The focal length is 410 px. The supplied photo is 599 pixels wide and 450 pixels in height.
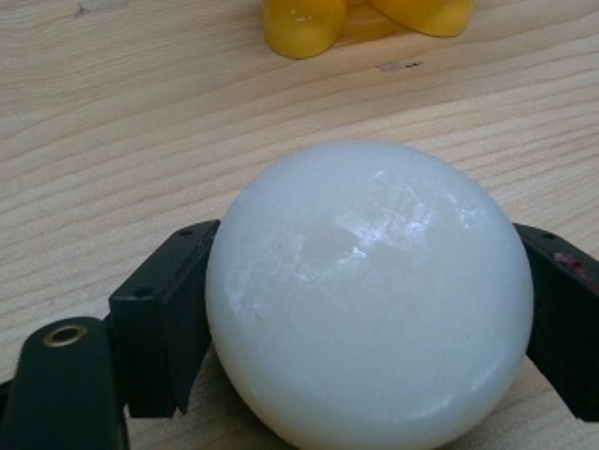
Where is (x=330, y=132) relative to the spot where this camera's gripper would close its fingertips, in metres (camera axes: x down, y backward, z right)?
(-0.040, -0.028, -0.005)

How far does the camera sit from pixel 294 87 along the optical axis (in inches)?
5.95

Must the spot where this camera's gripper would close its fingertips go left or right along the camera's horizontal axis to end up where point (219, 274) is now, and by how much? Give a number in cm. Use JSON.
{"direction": "left", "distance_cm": 3.0}

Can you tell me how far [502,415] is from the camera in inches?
3.79

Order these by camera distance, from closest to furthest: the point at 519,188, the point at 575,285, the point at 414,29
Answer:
the point at 575,285 < the point at 519,188 < the point at 414,29

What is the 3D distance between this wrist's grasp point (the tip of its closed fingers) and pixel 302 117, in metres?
0.06

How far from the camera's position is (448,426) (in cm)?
6.4

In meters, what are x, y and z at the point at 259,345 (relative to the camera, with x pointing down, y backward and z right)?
(0.021, -0.070, -0.007)

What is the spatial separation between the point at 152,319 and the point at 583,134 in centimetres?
15.5

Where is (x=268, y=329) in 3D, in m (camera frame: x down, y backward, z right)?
(0.018, -0.070, -0.005)

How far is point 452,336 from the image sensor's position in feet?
0.22

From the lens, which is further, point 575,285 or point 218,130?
point 218,130

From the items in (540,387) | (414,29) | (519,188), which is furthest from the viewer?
(414,29)

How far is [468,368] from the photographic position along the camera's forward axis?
6.6 cm

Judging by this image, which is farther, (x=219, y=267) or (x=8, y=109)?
(x=8, y=109)

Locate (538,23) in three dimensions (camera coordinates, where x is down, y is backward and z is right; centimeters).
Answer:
(-8.9, -17.3, 10.5)

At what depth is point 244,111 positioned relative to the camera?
5.69 inches

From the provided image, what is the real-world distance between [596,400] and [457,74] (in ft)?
0.42

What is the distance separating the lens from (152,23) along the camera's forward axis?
16.8 cm

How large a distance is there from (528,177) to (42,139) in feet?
0.53

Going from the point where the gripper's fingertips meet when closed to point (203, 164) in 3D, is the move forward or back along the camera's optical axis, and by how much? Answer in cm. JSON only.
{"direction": "forward", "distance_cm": 2.0}

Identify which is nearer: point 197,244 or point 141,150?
point 197,244

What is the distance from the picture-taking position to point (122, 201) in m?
0.13

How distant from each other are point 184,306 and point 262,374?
0.02 meters

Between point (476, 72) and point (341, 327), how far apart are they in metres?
0.13

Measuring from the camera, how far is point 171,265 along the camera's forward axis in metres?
0.08

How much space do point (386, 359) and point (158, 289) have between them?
4.0 cm
